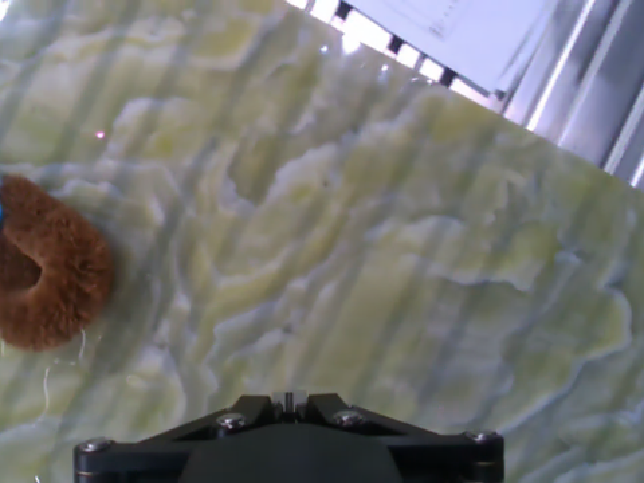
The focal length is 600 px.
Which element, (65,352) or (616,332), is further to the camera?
(616,332)

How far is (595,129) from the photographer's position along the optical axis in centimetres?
41.0

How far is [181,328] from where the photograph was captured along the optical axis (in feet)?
1.280

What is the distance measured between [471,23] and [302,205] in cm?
16.2

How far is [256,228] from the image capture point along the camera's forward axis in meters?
0.392

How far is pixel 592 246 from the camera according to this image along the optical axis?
1.349ft

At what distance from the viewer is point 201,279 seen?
39.0 centimetres

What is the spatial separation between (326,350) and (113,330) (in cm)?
13.8

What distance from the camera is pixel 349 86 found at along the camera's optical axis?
39.3 centimetres

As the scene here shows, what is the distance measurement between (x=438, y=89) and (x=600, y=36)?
0.374 feet

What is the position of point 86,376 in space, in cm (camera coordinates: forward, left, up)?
(38.6, 15.1, -8.7)

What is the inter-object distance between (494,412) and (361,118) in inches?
8.41

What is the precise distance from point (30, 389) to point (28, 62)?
0.679 feet

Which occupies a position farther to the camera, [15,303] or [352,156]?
[352,156]

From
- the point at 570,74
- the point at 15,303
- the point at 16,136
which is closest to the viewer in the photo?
the point at 15,303

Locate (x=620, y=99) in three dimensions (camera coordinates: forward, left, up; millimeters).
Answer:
(410, -198, 94)

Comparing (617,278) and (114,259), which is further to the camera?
(617,278)

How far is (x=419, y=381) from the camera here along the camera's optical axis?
1.330 ft

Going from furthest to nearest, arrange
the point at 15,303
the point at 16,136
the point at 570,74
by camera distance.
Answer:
1. the point at 570,74
2. the point at 16,136
3. the point at 15,303

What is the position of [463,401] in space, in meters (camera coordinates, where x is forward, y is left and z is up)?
(0.408, -0.094, -0.106)

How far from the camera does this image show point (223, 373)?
39.4 centimetres

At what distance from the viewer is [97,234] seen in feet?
1.145

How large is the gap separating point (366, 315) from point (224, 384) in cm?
10.3
